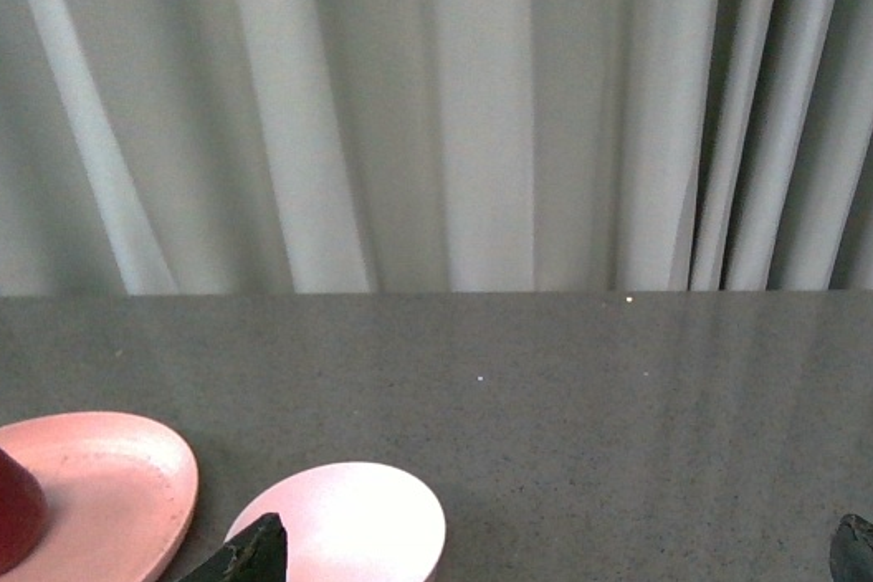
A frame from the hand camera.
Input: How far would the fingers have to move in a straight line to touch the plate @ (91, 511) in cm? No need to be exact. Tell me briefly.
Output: My estimate: 44 centimetres.
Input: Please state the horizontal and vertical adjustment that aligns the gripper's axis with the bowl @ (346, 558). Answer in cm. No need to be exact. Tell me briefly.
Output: You'd move 11 centimetres to the left and 22 centimetres down.
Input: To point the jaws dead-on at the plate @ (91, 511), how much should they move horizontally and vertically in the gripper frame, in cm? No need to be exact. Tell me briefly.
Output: Move 28 centimetres to the left and 22 centimetres down.
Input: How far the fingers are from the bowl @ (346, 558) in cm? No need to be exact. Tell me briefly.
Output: The fingertips are 33 centimetres from the bowl @ (346, 558).
